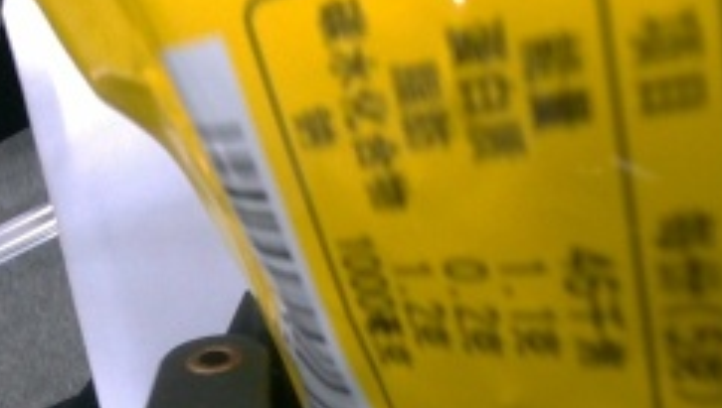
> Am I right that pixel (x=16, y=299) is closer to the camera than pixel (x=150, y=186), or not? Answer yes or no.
No.
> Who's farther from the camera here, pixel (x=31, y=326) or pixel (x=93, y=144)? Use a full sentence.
Of pixel (x=31, y=326) and pixel (x=93, y=144), the more distant from the viewpoint is pixel (x=31, y=326).
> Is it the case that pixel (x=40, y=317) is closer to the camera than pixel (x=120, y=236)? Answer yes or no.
No.
